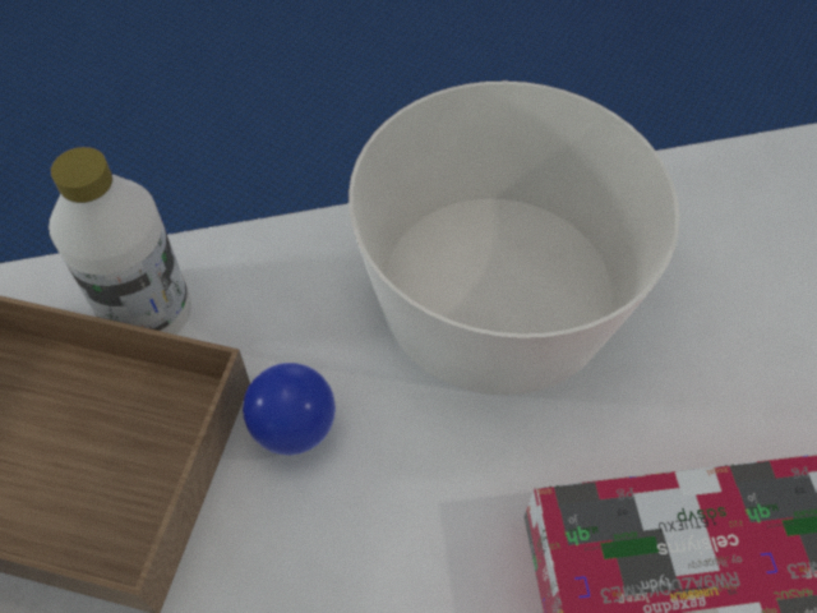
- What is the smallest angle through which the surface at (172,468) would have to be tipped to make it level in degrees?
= 0
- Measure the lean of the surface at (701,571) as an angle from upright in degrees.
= 90
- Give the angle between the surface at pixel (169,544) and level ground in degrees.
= 90
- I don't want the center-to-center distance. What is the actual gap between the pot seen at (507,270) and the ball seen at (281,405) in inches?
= 2
